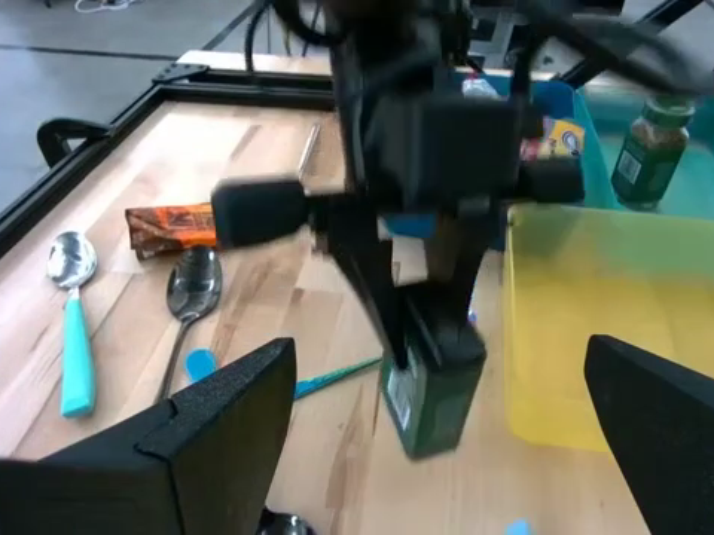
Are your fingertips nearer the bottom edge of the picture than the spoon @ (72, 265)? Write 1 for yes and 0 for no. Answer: 1.
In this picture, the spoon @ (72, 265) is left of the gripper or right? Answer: The spoon @ (72, 265)? left.
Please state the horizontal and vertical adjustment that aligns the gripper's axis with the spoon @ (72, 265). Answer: Move 290 millimetres left and 78 millimetres down.
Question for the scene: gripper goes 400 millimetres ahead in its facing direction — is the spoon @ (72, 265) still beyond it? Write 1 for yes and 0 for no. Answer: 0
